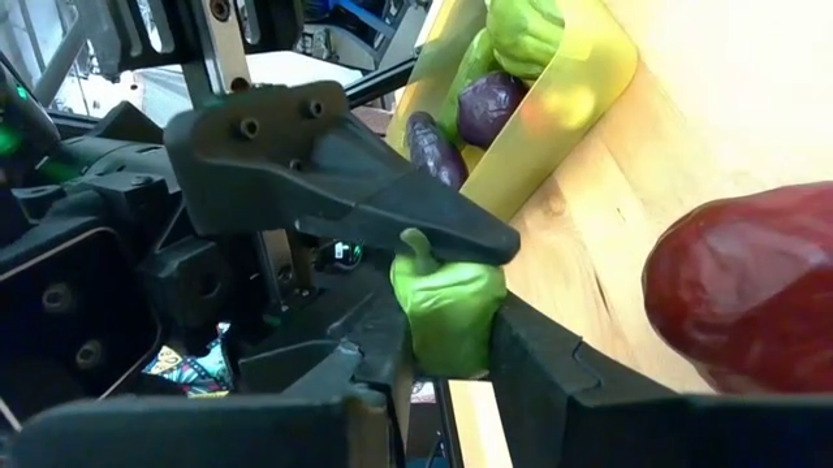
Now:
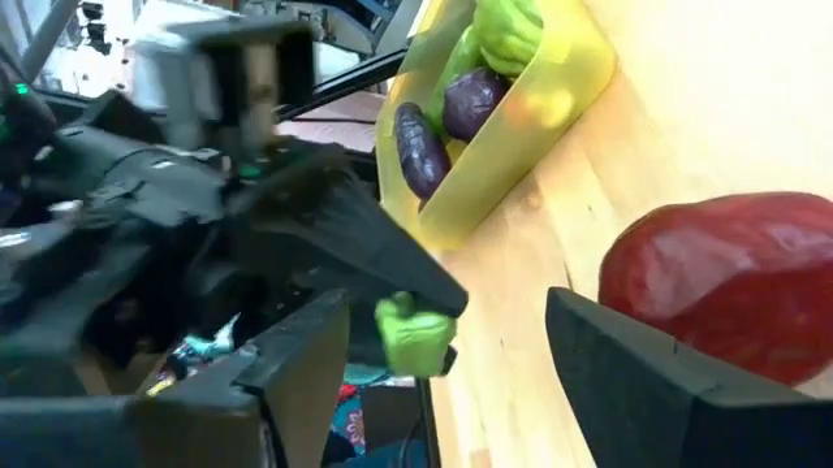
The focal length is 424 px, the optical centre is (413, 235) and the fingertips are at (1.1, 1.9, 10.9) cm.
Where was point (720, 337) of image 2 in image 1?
[794, 340]
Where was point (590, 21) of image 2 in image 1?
[611, 18]
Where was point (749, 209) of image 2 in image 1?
[814, 200]
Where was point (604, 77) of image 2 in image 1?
[627, 74]
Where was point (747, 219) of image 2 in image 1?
[814, 210]
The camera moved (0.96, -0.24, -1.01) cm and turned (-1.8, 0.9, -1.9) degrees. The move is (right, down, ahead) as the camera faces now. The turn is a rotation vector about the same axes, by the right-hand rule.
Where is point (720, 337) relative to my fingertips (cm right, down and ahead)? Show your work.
Match in image 1: (794, 340)
Lens distortion: small
Corrected for the turn = (794, 340) rotated by (1.8, -0.9, 1.9) degrees = (776, 337)
Disparity in x = 776 − 720 = 56 px
Pixels from centre = 776 − 413 = 363 px
Depth = (focal length × move right − pixels from centre × move ahead) / disparity = (424 × 0.96 − 363 × (-1.01)) / 56 = (407.04 − (-366.63)) / 56 = 773.67 / 56 = 13.8 cm
Right of the camera = (x − centre x) × depth / focal length = (720 − 413) × 13.8 / 424 = 10.0 cm
Down from the camera = (y − centre y) × depth / focal length = (337 − 235) × 13.8 / 424 = 3.3 cm
From the fingertips = (right, down, depth) − fingertips = (10.0, 3.3, 13.8) − (1.1, 1.9, 10.9) = (8.9, 1.4, 2.9) cm
Between the fingers? no
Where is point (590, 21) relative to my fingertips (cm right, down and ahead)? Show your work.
Match in image 1: (611, 18)
Lens distortion: small
Corrected for the turn = (611, 18) rotated by (1.8, -0.9, 1.9) degrees = (613, 9)
Disparity in x = 613 − 590 = 23 px
Pixels from centre = 613 − 413 = 200 px
Depth = (focal length × move right − pixels from centre × move ahead) / disparity = (424 × 0.96 − 200 × (-1.01)) / 23 = (407.04 − (-202)) / 23 = 609.04 / 23 = 26.5 cm
Right of the camera ≈ 11.2 cm
Down from the camera ≈ -13.6 cm
From the fingertips = (right, down, depth) − fingertips = (11.2, -13.6, 26.5) − (1.1, 1.9, 10.9) = (10.1, -15.5, 15.6) cm
Between the fingers? no
